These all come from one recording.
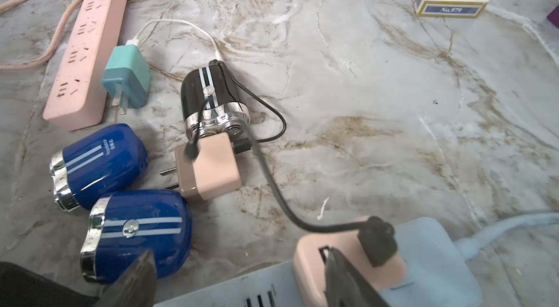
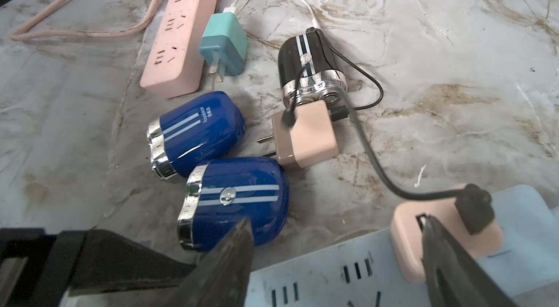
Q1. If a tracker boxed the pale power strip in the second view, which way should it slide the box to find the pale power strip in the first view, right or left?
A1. Left

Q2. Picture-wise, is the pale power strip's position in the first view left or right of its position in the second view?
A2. Left

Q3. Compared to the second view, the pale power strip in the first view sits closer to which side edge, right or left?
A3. Left

